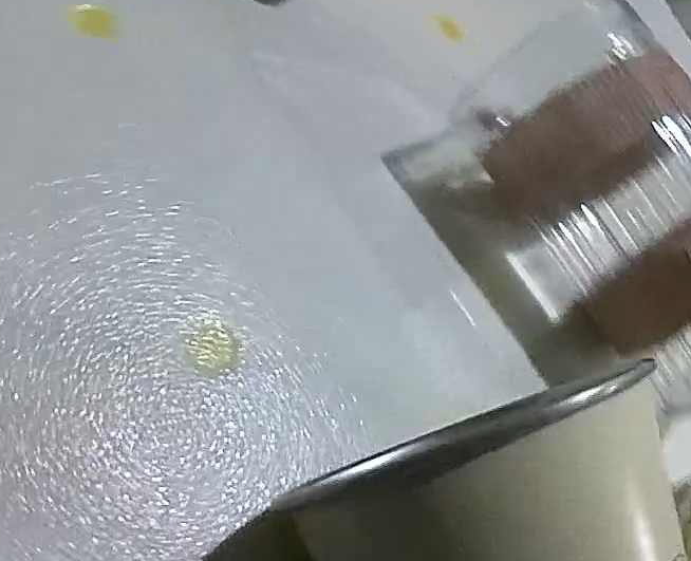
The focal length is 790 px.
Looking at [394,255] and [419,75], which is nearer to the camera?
[394,255]

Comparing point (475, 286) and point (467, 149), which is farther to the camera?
point (467, 149)

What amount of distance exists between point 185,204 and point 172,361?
47mm

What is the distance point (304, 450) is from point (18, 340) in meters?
0.074

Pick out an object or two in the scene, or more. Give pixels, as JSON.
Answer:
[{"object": "glass", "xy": [620, 209]}]

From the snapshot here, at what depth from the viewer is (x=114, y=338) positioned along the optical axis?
0.590 ft

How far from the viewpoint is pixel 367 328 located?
22.1 centimetres

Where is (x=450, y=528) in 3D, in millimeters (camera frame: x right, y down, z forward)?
(15, 37, 115)

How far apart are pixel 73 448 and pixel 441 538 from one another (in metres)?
0.087

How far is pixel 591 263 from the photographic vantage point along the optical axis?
10.04 inches

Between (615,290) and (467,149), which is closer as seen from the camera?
(615,290)

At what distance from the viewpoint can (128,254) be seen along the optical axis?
7.58 inches

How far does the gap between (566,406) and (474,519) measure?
0.022 meters

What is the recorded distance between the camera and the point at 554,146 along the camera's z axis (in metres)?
0.234

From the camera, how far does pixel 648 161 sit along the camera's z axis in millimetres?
228

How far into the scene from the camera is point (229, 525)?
6.71 inches

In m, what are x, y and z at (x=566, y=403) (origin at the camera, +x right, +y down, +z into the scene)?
(0.034, 0.019, 0.117)

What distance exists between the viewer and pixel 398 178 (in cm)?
26.0
